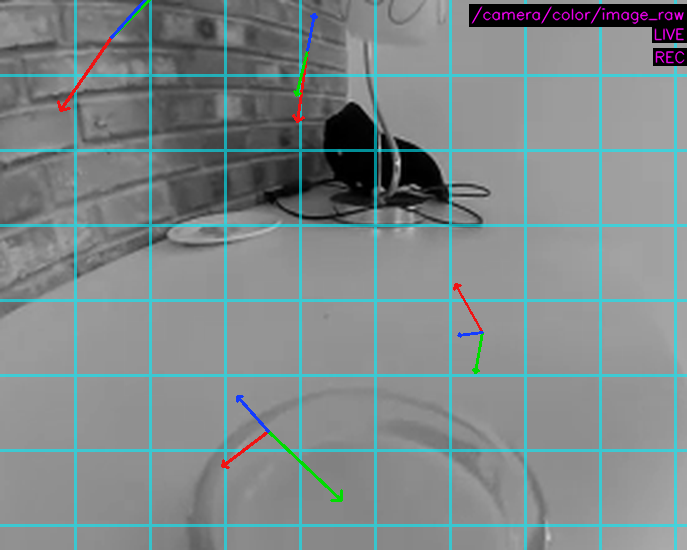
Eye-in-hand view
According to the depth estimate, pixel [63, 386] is twenty-two centimetres from the camera.
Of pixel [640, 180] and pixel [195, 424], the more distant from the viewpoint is pixel [640, 180].
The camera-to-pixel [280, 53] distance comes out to sixty-eight centimetres.
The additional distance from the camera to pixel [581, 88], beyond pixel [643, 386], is forty-seven centimetres.
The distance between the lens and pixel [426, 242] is forty-eight centimetres.
